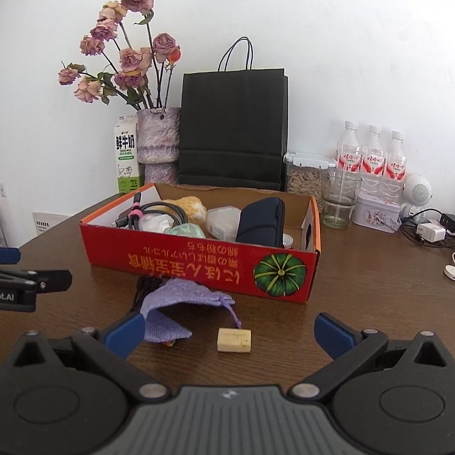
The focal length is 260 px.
For the black paper bag at (232,129) versus the red cardboard box at (194,265) in the camera frame, the vertical direction is up.
For the dark pouch to get to the milk carton at (125,156), it must be dragged across the image to the left.
Left/right direction to push the milk carton at (125,156) to the small cream block at (234,339): right.
